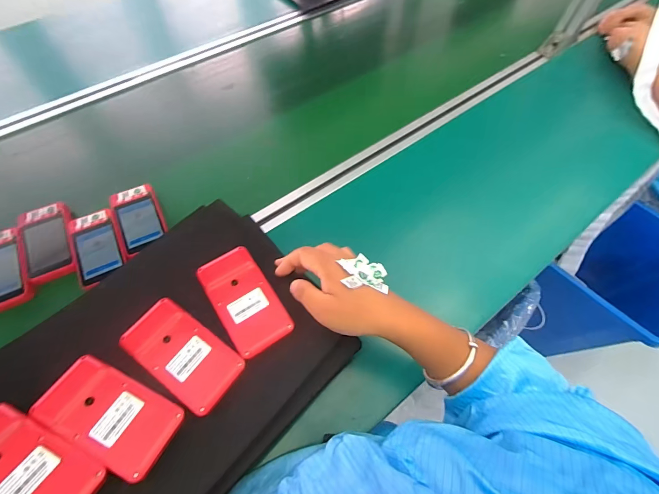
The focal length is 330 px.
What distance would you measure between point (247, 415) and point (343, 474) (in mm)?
120

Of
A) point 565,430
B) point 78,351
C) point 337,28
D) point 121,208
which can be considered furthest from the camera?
point 337,28

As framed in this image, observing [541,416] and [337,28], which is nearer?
[541,416]

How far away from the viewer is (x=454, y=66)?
4.067ft

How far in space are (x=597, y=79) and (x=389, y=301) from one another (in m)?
0.727

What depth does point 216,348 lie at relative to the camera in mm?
340

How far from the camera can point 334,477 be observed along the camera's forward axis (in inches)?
9.44

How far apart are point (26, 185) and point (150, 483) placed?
2.692ft

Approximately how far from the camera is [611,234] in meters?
0.853

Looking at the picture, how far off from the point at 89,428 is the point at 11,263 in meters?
0.337

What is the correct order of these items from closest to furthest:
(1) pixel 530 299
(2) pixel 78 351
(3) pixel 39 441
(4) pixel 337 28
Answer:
(3) pixel 39 441
(2) pixel 78 351
(1) pixel 530 299
(4) pixel 337 28

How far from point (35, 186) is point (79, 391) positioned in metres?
0.753

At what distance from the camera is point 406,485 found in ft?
0.660

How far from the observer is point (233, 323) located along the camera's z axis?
35.1cm

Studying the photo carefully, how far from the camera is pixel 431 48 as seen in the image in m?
1.122

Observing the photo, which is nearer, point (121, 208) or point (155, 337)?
point (155, 337)

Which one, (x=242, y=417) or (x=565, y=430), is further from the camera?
(x=242, y=417)

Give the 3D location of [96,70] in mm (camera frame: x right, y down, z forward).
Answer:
(-1027, -778, 1462)

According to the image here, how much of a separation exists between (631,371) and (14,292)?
6.272 ft

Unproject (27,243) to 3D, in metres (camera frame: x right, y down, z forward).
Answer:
(-0.440, -0.004, 0.483)

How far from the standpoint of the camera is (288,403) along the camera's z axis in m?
0.334

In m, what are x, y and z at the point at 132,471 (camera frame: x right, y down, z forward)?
(-0.165, 0.188, 0.278)

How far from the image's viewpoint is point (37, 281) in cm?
45.4
